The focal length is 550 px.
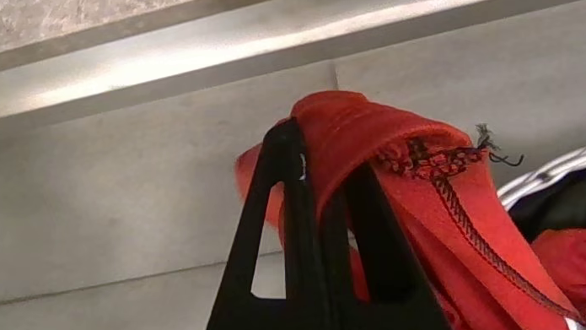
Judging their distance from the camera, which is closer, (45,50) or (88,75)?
(45,50)

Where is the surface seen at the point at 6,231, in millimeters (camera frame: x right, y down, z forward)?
(-449, 104, 820)

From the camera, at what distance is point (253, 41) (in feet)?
2.543

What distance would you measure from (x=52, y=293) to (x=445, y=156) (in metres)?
0.788

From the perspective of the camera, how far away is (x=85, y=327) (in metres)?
0.777

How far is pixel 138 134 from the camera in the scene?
2.763ft

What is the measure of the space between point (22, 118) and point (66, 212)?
0.541 feet

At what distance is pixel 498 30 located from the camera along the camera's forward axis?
0.858 metres

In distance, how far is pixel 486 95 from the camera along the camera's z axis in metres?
0.834

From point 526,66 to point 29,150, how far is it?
0.788m

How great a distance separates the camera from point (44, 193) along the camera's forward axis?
83.1 centimetres

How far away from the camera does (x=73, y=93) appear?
0.802 m

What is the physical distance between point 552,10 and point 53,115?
0.797 meters

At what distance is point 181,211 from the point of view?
0.809 metres

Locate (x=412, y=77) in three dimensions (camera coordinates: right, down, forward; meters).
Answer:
(0.180, -0.135, 0.847)

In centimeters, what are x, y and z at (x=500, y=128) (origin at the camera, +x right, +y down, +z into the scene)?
(29.9, -5.3, 81.2)

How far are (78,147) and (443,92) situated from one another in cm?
57.4

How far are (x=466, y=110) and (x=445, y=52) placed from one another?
0.099 metres

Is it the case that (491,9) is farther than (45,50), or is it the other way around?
(491,9)

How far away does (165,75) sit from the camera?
800mm

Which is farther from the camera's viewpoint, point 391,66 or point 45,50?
point 391,66
